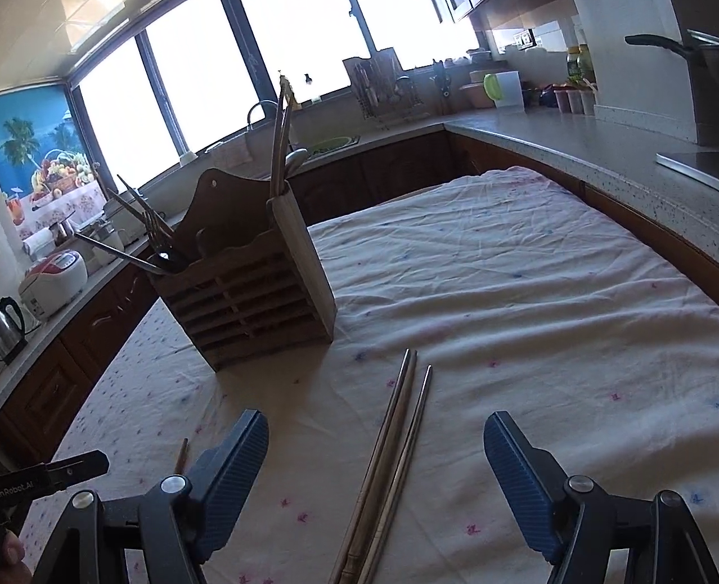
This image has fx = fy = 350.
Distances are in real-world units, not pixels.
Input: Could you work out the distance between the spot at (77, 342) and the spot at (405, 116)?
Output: 171.1 centimeters.
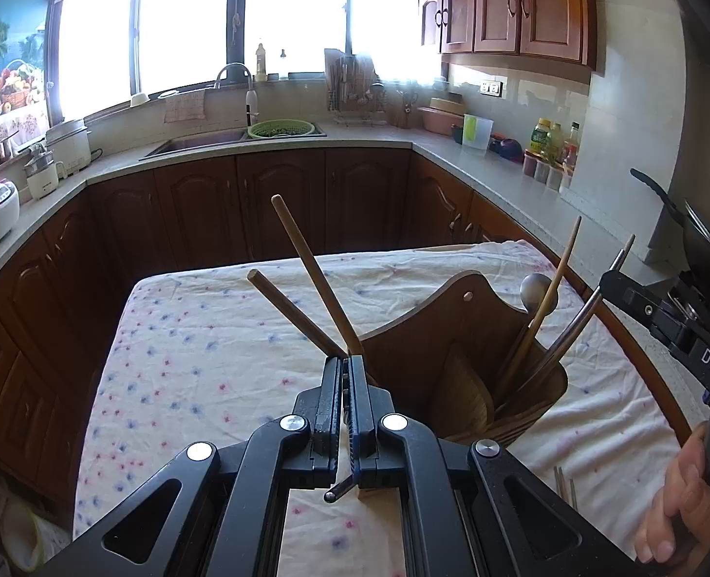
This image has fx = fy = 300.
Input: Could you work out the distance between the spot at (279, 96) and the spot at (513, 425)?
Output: 166.8 centimeters.
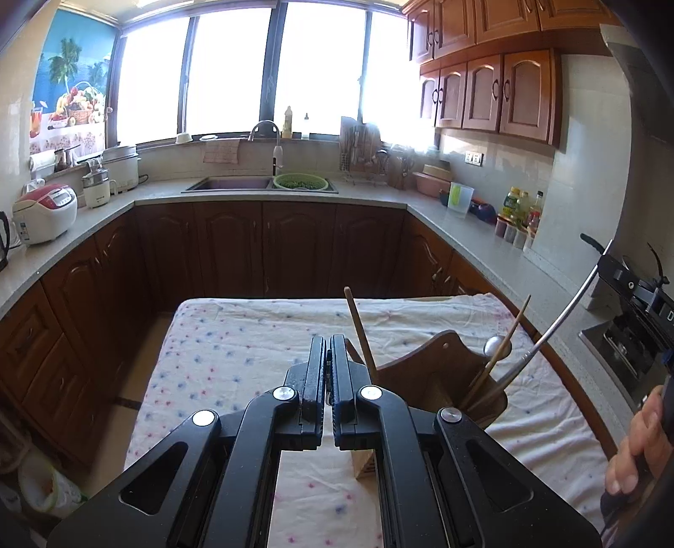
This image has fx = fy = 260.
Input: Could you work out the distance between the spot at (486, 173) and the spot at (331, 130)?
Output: 109.3 centimeters.
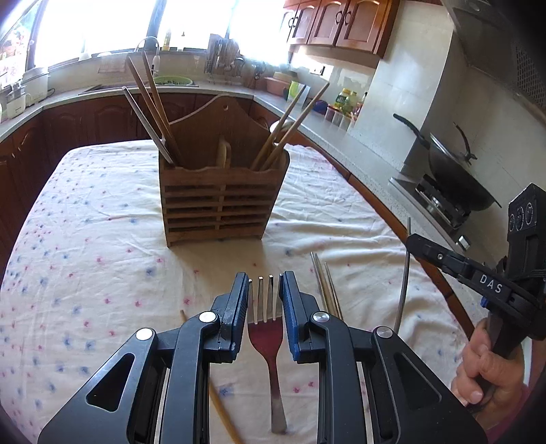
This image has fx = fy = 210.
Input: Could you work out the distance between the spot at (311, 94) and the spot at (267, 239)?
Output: 161.9 centimeters.
